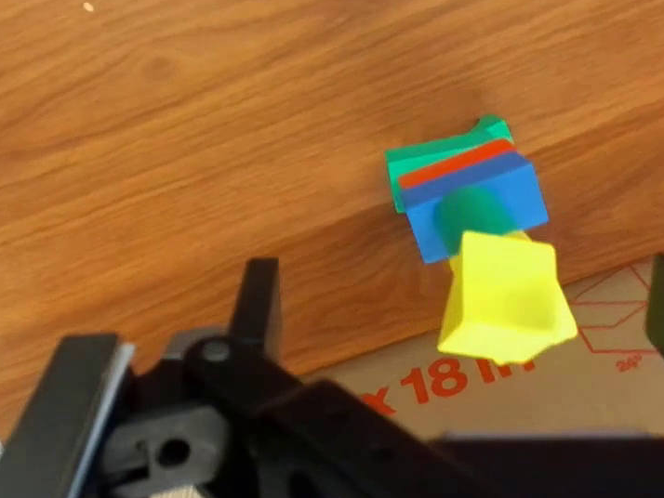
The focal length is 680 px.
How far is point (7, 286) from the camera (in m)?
0.44
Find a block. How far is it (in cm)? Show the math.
Pixel: (508, 316)
Edge pixels: (503, 363), (523, 235)
Apparent span = sqrt((523 - 503)**2 + (363 - 235)**2) = 130 px
True span ~ 4.4 cm
Depth = focal length * true span / apparent span = 680 * 4.4 / 130 = 23.0 cm
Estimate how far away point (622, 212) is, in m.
0.44
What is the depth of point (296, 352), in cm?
45.9
